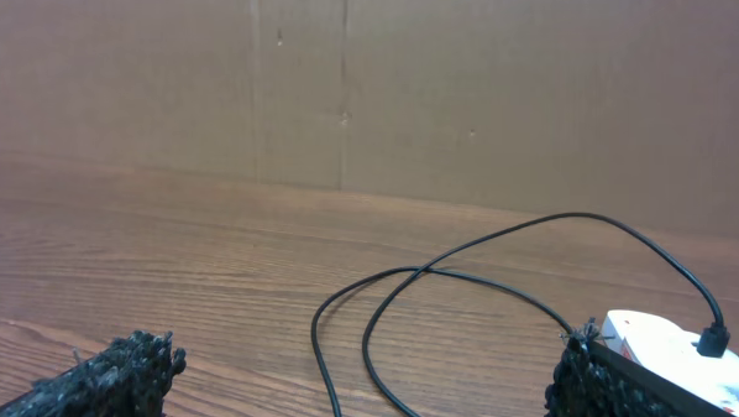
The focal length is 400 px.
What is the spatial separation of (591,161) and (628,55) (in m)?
0.14

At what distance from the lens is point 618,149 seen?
1.814 feet

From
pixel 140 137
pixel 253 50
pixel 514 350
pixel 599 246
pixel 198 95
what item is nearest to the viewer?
pixel 514 350

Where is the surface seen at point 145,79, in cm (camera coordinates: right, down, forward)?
(-36.8, -21.1, 65.1)

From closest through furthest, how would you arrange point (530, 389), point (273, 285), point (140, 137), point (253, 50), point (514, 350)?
point (530, 389), point (514, 350), point (273, 285), point (253, 50), point (140, 137)

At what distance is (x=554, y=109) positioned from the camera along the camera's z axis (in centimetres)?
54.9

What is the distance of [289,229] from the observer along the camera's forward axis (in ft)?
1.74

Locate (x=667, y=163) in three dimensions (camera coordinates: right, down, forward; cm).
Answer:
(41.0, -6.1, 54.8)

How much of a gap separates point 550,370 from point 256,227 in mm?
379

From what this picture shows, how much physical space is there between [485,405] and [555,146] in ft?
1.31

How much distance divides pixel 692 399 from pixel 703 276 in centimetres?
53.2

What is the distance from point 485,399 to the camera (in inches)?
11.93

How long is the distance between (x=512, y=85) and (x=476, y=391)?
40.8 centimetres

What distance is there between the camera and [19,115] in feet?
2.38

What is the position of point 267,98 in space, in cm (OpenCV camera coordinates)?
(-15.9, -17.1, 62.4)

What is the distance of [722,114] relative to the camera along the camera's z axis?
1.679ft

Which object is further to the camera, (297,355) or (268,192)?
(268,192)

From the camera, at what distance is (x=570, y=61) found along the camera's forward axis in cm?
52.4

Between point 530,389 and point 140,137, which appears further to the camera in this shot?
point 140,137

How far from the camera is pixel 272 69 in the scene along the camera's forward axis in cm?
60.6

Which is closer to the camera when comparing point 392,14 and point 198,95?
point 392,14

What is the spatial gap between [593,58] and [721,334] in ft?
1.24

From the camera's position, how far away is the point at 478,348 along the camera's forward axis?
0.35 m
